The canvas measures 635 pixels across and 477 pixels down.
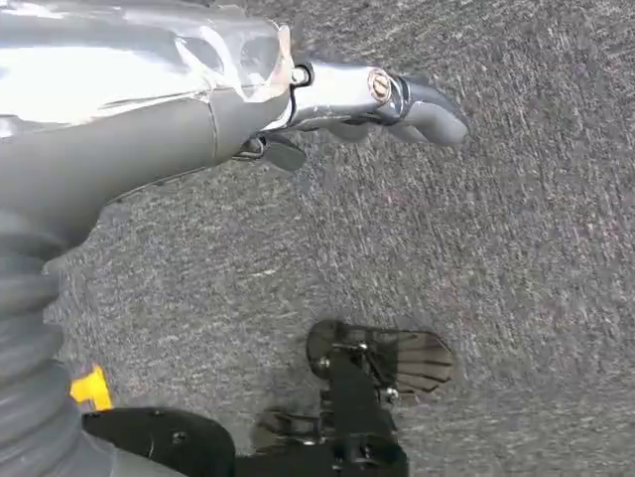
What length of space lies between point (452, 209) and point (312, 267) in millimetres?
187

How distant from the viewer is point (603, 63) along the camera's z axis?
442 millimetres

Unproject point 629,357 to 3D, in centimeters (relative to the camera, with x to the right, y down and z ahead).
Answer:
(33.1, 12.6, 42.4)

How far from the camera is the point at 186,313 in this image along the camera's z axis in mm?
605

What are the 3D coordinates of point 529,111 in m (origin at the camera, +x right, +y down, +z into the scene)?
(0.240, -0.143, 0.466)

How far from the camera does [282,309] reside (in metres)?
0.558

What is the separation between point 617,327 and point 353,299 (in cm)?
29.3

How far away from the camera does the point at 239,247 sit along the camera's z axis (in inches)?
22.87

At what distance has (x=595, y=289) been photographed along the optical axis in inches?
17.20

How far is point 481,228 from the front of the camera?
1.572 ft

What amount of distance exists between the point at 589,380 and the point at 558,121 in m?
0.285

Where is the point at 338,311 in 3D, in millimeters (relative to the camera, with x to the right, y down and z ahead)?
(28, 90, 533)

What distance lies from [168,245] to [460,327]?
405mm

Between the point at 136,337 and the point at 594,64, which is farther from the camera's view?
the point at 136,337

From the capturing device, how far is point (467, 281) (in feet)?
1.582

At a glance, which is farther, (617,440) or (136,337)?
(136,337)

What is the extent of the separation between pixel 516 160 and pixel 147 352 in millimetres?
547

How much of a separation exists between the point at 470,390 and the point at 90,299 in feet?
1.788

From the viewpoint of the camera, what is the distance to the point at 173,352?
611 millimetres

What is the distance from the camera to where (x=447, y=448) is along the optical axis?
48.4cm
